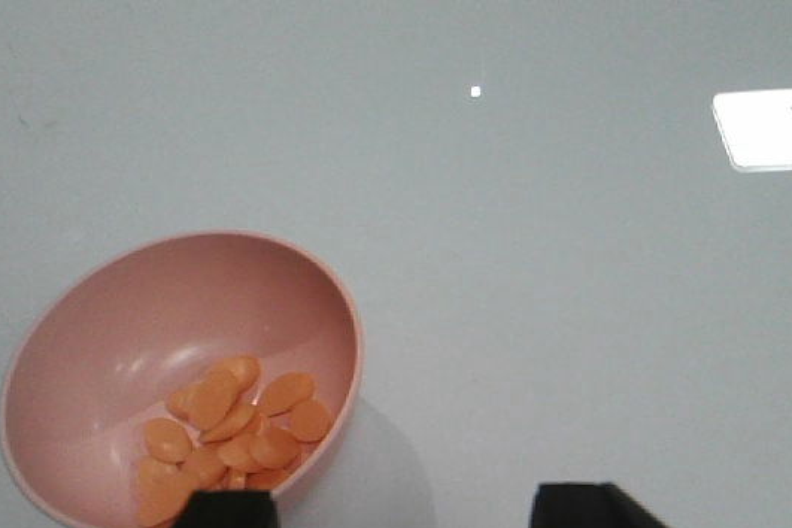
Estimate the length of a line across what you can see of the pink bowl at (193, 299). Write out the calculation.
Real size ≈ 13.4 cm
Edges: (1, 441), (360, 324)
Size in the image = √((360 - 1)² + (441 - 324)²) = 378 px
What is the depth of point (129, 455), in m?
0.310
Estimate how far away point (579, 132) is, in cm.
41.5
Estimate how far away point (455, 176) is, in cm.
40.4
